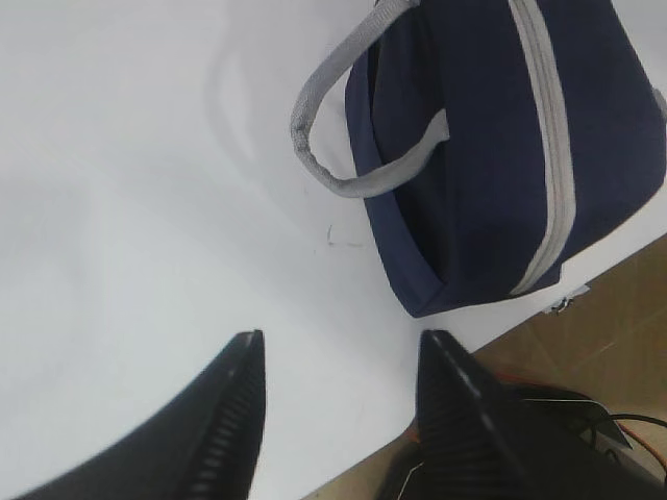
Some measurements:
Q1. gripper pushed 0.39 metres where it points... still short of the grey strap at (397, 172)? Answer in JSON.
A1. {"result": false}

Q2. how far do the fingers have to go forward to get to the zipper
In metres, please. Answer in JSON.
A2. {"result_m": 0.163}

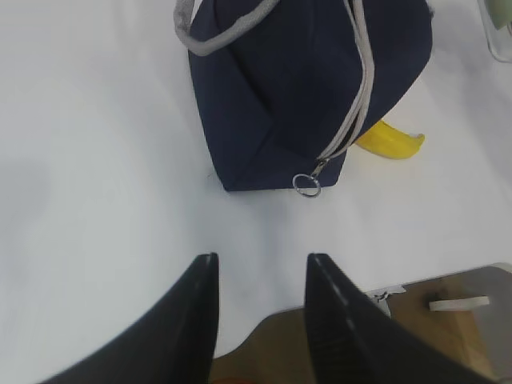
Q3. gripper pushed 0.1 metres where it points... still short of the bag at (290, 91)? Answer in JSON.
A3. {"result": true}

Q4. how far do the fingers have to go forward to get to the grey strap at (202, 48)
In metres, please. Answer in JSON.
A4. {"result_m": 0.255}

